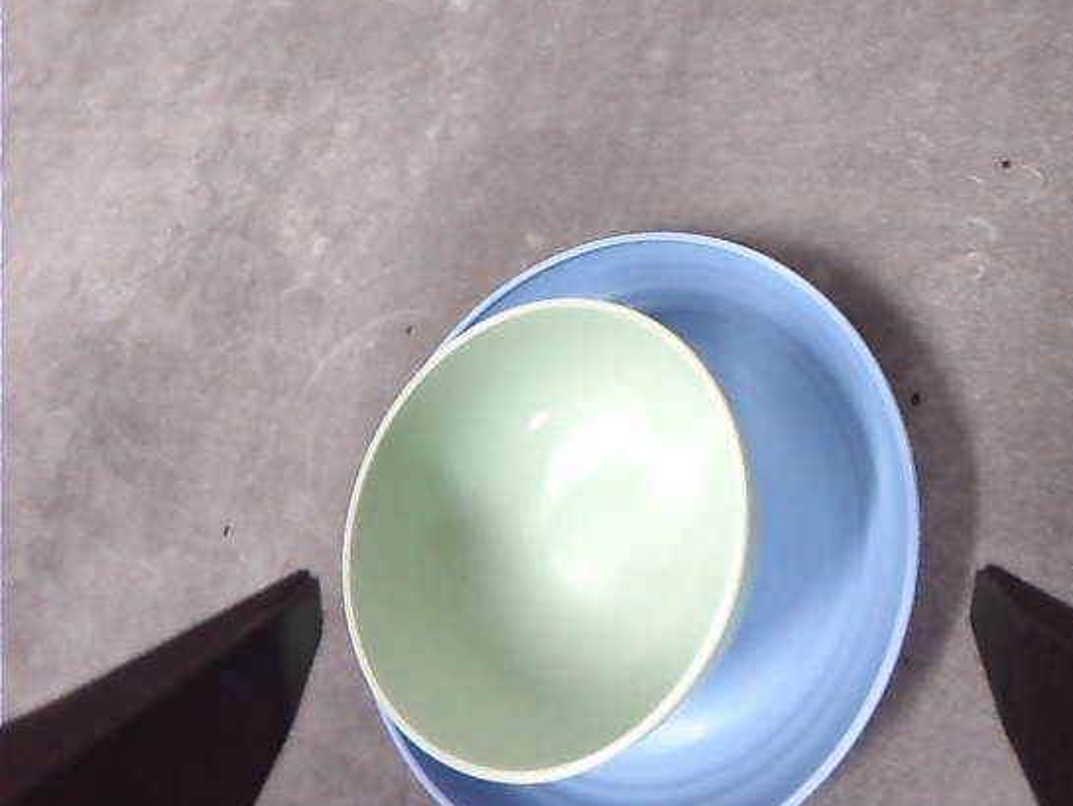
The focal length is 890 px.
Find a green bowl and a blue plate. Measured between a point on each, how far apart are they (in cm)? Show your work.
Green bowl: at (548, 523), depth ~ 29.0 cm
Blue plate: at (780, 710), depth ~ 26.2 cm
Gap in the image plane ~ 8.8 cm
Depth gap = 29.0 - 26.2 = 2.8 cm
Total distance = sqrt(gap in the image plane**2 + depth gap**2) = sqrt(8.8**2 + 2.8**2) = 9.2 cm
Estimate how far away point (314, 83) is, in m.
0.47
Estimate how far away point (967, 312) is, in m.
0.28
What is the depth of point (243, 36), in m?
0.51
